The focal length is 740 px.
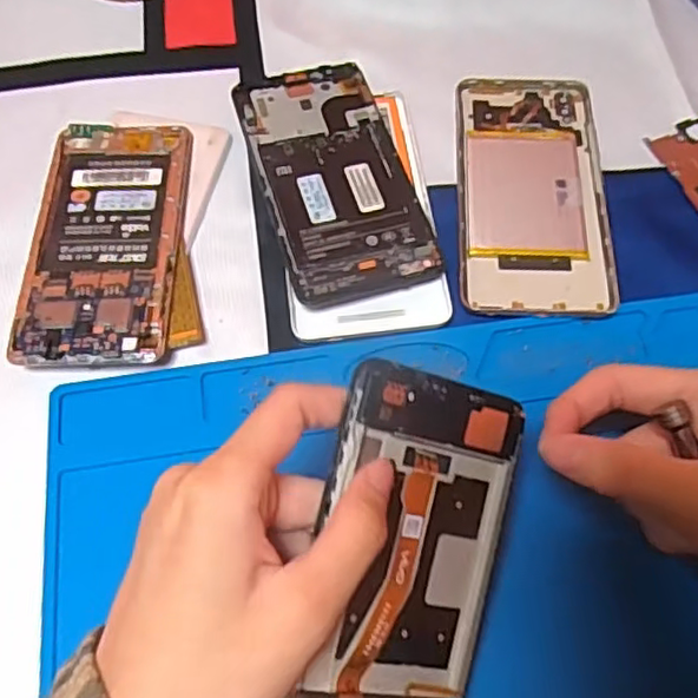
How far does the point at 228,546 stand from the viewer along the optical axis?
0.199 meters

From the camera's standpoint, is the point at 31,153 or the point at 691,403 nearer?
the point at 691,403

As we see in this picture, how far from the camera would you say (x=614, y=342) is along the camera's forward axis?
34.4 cm

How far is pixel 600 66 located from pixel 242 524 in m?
0.350

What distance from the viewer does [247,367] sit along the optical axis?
1.122ft

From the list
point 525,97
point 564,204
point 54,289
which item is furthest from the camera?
point 525,97

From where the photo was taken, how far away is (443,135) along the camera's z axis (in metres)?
0.403

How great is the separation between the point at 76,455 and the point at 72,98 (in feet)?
0.725

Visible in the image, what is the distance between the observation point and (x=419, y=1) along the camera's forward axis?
449 mm

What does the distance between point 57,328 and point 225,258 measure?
8.8 centimetres

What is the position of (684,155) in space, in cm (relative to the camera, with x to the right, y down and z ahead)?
(17.9, -10.4, 39.4)

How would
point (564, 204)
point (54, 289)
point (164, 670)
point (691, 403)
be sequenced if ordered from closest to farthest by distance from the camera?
point (164, 670) < point (691, 403) < point (54, 289) < point (564, 204)

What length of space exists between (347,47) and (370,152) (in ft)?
0.299

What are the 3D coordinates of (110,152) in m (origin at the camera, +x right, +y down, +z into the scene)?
(-0.125, -0.103, 0.387)

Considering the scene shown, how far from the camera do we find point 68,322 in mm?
334

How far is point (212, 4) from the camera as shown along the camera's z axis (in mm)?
460

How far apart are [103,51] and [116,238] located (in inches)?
6.12

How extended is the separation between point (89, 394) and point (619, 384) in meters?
0.227

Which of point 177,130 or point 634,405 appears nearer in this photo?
point 634,405

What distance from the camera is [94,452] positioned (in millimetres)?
325

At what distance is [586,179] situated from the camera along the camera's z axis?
15.12 inches

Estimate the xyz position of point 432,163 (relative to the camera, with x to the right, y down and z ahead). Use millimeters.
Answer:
(44, -99, 393)
